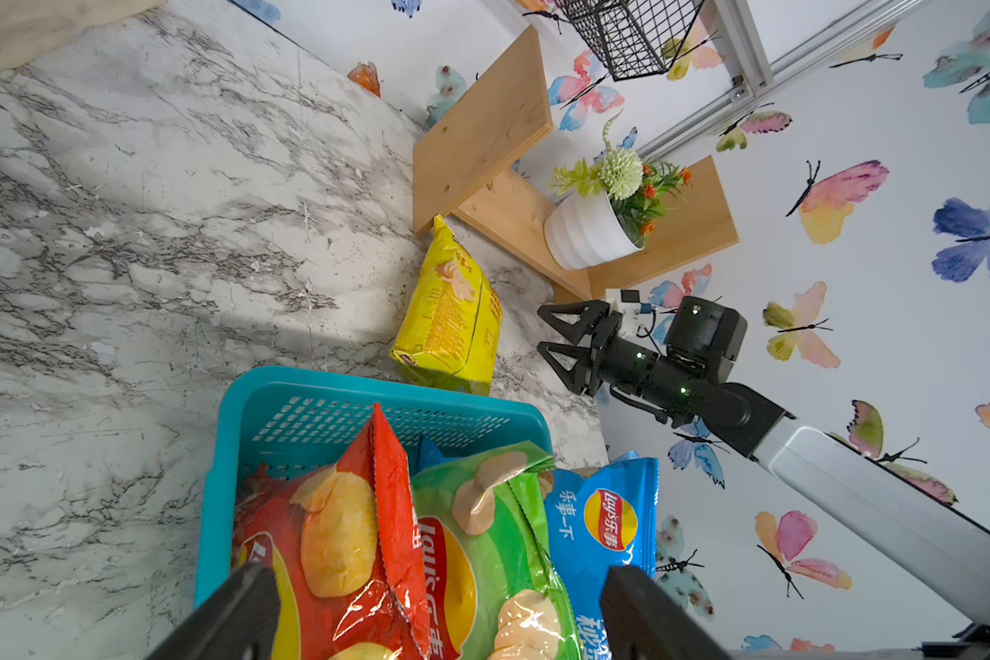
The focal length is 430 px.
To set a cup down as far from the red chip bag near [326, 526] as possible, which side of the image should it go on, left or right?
right

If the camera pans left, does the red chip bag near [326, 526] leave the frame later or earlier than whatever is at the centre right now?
later

